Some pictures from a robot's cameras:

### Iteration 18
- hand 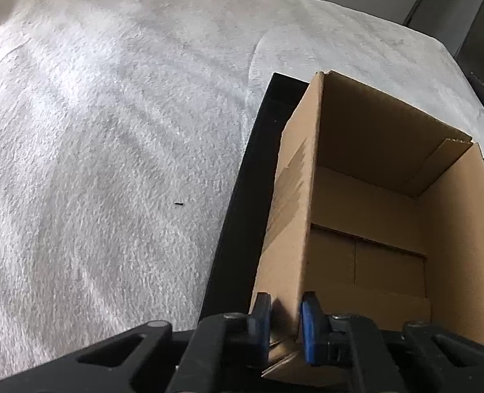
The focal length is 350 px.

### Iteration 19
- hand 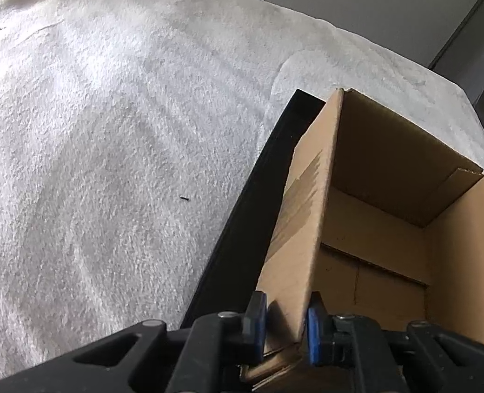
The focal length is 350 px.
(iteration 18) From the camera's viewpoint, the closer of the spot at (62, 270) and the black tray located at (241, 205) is the spot at (62, 270).
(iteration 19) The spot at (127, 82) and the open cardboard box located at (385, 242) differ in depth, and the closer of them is the open cardboard box located at (385, 242).
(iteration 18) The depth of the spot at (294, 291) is 13 centimeters.
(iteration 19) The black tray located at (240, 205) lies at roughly 25 centimeters from the camera.
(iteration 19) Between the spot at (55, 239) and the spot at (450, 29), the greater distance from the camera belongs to the spot at (450, 29).
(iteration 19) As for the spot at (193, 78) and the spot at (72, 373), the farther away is the spot at (193, 78).
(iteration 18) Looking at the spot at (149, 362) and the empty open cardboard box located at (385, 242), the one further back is the empty open cardboard box located at (385, 242).
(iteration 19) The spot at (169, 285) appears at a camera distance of 22 centimeters.
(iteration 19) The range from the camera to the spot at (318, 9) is 141 centimeters.
